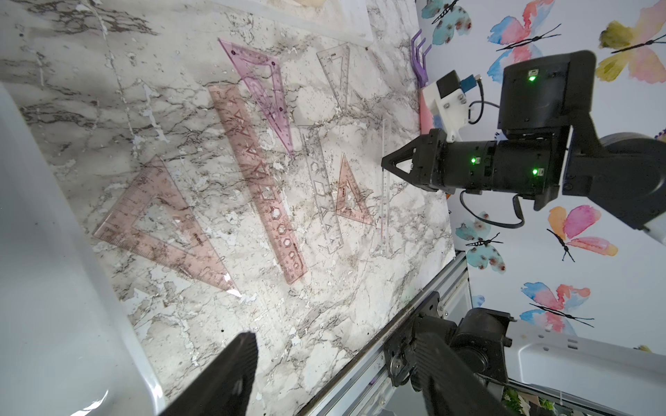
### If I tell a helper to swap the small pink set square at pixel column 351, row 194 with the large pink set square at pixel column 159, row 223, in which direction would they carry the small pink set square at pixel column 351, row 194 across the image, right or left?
Left.

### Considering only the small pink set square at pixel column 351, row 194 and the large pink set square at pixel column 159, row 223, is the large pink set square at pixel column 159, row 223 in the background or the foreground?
The foreground.

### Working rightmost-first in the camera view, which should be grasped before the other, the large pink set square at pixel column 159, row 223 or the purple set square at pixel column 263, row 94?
The purple set square.

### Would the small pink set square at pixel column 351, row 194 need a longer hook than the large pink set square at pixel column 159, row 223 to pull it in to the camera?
Yes.

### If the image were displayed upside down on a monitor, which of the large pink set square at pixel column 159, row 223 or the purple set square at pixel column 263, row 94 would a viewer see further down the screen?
The purple set square.

